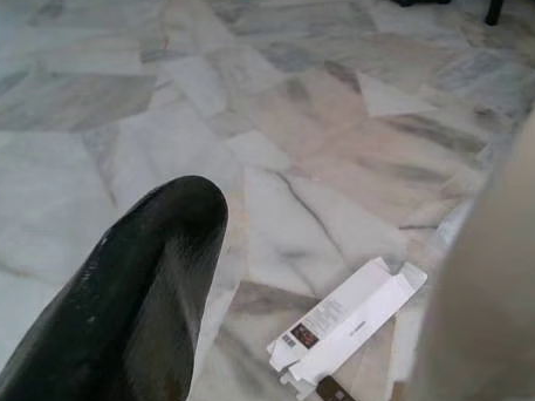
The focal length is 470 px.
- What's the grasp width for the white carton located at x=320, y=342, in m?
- 0.107 metres, roughly.
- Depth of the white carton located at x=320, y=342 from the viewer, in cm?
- Estimated at 81.2 centimetres.
